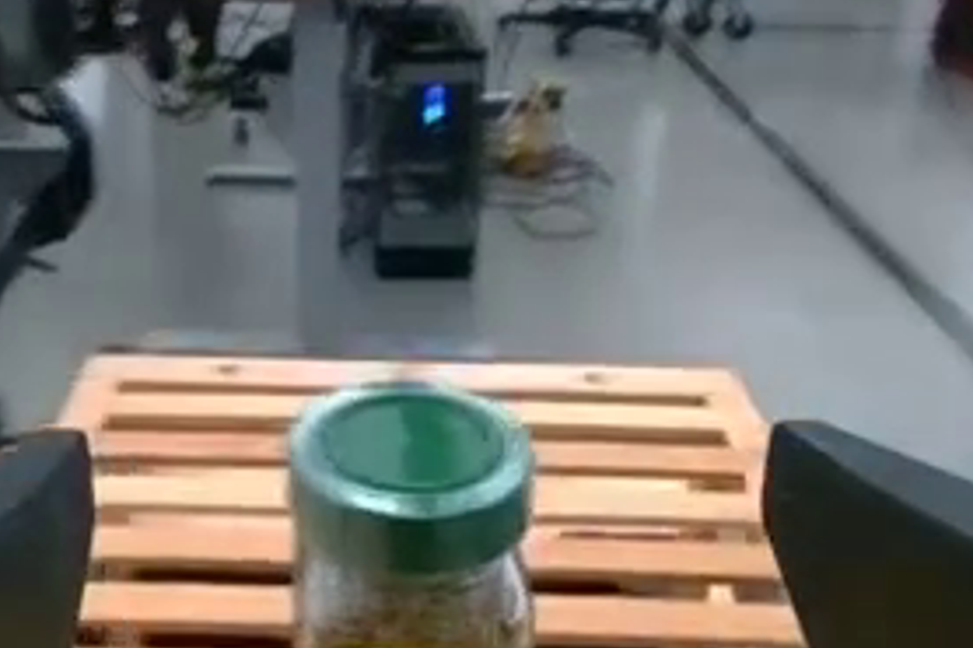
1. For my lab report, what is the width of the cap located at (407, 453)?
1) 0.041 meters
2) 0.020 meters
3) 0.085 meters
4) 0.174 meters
1) 0.041 meters
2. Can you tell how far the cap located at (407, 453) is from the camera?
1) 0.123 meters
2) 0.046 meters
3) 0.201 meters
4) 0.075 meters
3) 0.201 meters
